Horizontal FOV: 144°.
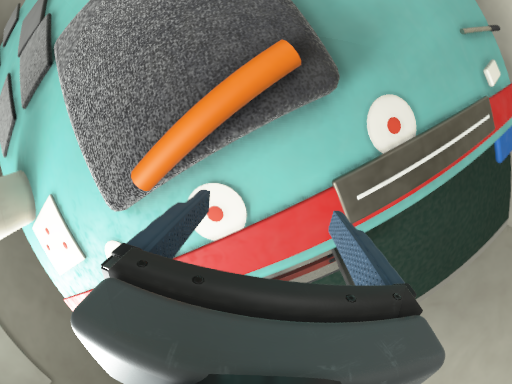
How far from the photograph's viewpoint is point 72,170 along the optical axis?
0.355 metres

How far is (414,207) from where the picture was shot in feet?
3.615

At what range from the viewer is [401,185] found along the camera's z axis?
29.9cm

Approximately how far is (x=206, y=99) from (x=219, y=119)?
28 millimetres

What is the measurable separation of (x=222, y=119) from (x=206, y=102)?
0.028 metres

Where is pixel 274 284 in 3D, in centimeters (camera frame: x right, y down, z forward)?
(0.7, 3.5, 7.2)

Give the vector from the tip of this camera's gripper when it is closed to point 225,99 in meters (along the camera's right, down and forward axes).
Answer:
(-0.049, -0.122, 0.000)

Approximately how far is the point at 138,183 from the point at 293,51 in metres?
0.252

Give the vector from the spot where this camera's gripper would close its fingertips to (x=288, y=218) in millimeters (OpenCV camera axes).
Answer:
(39, 24, 127)

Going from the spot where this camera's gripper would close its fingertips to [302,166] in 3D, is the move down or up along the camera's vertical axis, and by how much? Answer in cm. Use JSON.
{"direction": "up", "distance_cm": 6.1}

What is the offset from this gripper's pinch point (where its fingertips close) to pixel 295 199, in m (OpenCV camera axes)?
(0.051, -0.007, 0.129)

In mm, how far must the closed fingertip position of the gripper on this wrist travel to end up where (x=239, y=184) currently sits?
139

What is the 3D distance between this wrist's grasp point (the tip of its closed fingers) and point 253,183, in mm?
132

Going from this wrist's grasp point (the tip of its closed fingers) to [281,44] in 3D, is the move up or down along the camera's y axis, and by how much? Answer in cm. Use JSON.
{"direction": "up", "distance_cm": 18.4}

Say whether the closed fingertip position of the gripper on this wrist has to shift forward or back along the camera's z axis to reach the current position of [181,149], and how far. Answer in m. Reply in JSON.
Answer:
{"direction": "forward", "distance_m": 0.024}

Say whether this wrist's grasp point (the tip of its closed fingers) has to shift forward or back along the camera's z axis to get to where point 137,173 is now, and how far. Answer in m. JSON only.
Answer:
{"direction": "forward", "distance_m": 0.032}

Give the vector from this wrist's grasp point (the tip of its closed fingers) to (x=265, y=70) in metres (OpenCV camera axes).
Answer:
(-0.005, -0.152, -0.012)

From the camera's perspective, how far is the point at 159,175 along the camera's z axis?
246 mm

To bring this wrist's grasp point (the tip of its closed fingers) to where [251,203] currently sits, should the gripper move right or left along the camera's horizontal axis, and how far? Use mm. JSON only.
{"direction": "left", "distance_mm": 23}

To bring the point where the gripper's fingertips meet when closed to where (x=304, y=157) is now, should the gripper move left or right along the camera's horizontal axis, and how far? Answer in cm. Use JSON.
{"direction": "right", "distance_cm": 6.2}
